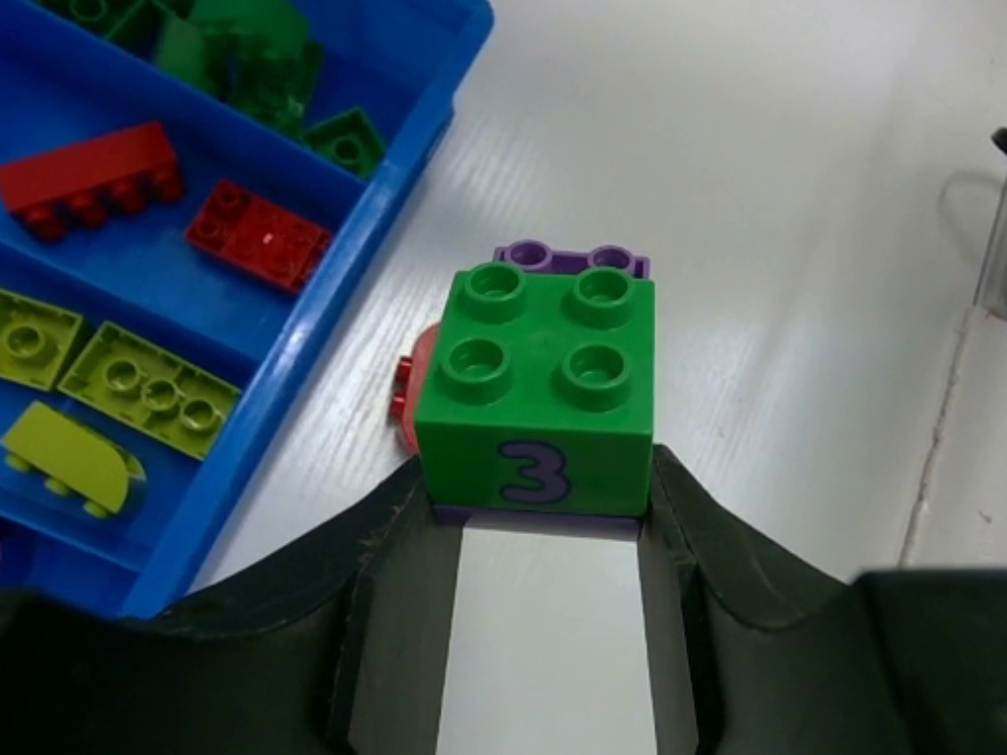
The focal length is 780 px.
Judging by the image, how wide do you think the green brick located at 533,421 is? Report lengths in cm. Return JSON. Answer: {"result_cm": 3.1}
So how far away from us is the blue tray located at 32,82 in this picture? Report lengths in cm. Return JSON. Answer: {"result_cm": 33.1}
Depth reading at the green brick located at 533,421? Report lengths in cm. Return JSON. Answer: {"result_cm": 10.1}
